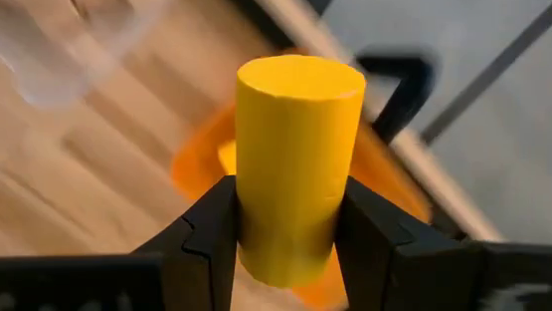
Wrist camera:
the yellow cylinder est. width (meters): 0.027
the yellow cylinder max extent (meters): 0.065
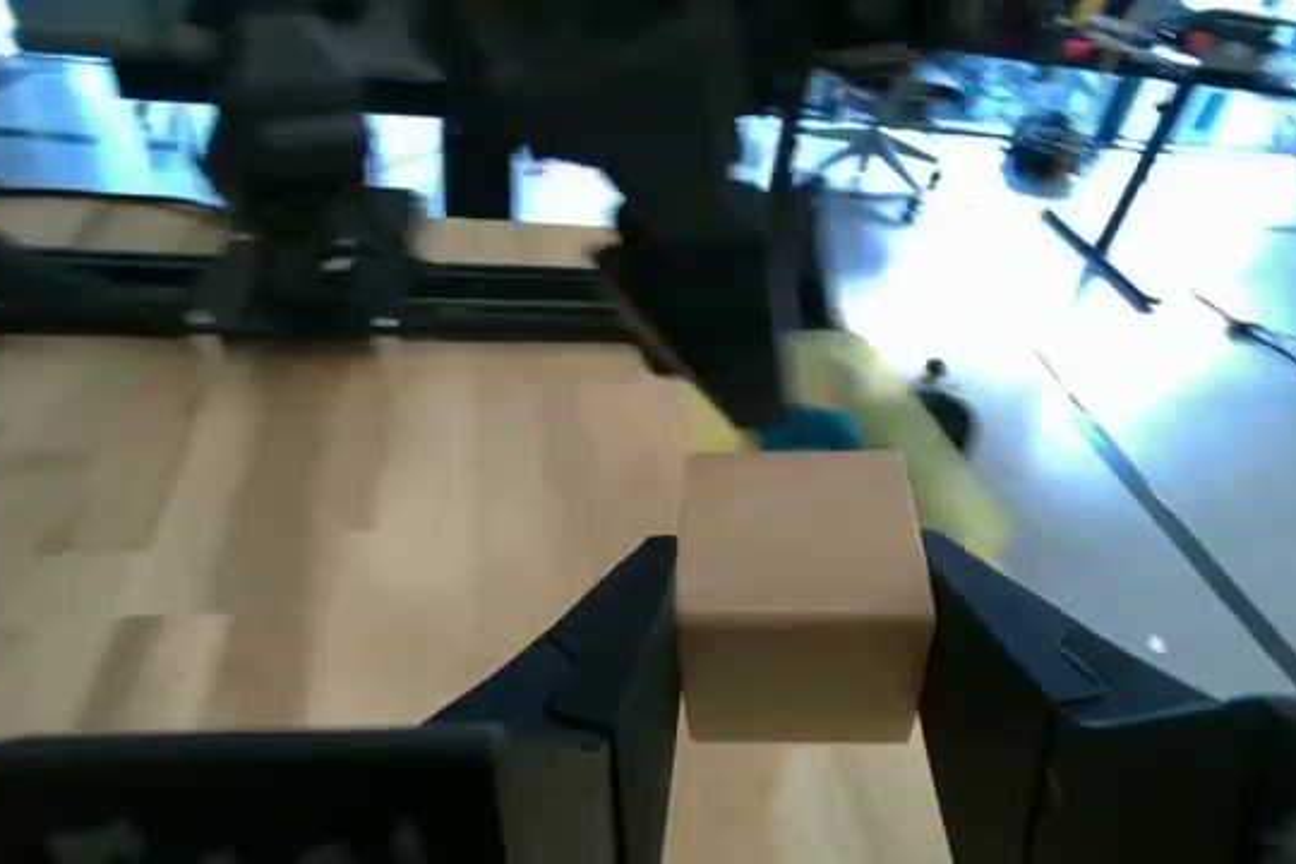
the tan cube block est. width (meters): 0.029
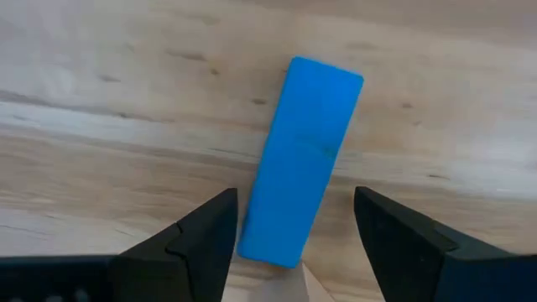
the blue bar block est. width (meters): 0.025
